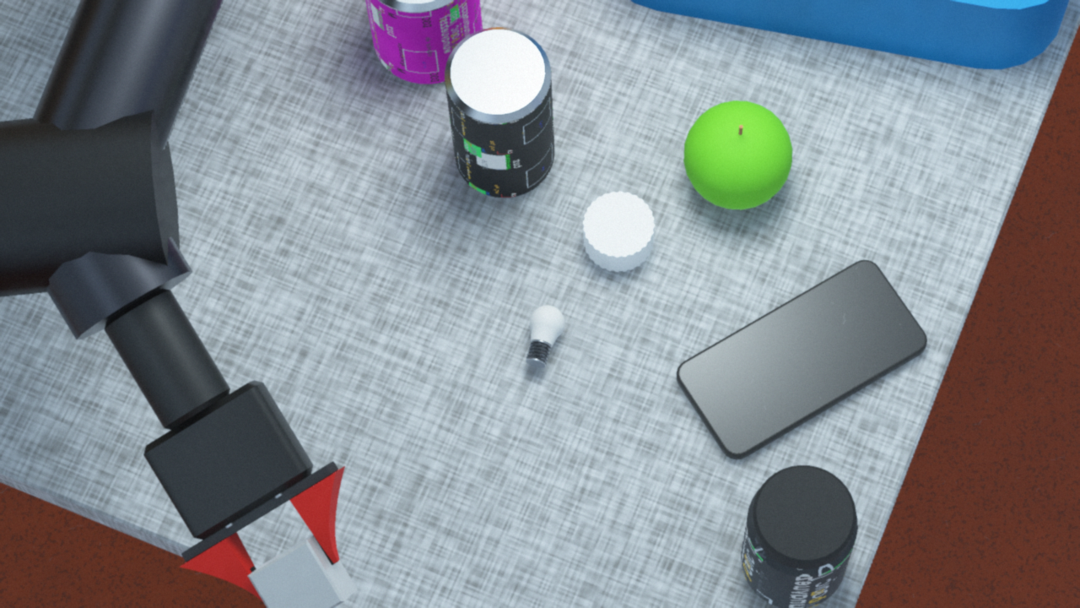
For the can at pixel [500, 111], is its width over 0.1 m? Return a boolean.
False
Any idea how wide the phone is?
Approx. 0.07 m
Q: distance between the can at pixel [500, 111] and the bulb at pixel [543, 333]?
Approx. 0.15 m
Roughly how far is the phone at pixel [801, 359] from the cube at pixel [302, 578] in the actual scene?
Approx. 0.37 m
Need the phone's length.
Approx. 0.15 m
